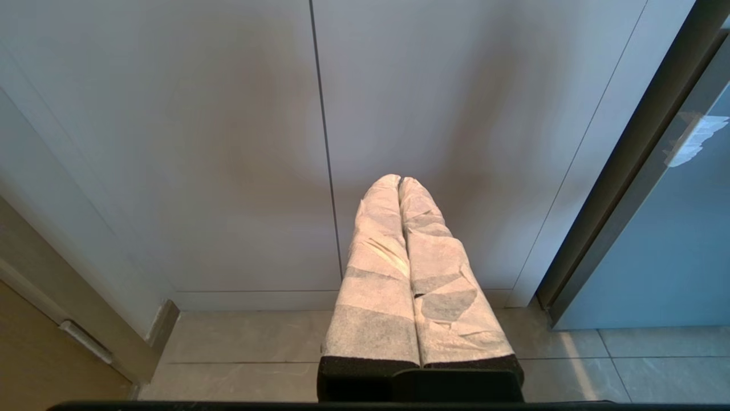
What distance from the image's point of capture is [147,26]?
1.687 ft

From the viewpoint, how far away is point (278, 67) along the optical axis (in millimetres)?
561

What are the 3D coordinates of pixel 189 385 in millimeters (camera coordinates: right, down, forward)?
(-462, 458, 966)

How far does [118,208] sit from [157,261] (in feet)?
0.620

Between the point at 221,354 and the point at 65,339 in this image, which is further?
the point at 221,354

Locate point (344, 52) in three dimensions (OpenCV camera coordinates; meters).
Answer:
(-0.031, -0.234, 0.547)

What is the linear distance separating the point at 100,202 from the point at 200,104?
0.354 meters

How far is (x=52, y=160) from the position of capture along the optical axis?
66.3 cm

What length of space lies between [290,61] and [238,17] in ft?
0.291

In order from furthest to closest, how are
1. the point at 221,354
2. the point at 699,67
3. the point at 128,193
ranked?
the point at 221,354 → the point at 128,193 → the point at 699,67

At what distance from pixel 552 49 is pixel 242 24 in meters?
0.452

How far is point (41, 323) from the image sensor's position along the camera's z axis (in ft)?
2.206

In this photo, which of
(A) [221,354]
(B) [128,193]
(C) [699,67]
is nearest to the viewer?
(C) [699,67]

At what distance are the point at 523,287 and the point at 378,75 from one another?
0.735 meters

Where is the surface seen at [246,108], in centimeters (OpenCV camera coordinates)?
(-19.8, -17.0, 61.3)

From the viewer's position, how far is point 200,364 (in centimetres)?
100.4

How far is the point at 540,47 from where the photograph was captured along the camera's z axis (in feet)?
1.784

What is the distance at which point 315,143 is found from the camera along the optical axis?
665 millimetres

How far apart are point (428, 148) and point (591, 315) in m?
0.684

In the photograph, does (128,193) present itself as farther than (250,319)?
No

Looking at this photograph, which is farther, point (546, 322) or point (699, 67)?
point (546, 322)

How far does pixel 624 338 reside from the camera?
1.005 metres

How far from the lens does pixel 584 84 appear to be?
1.931ft
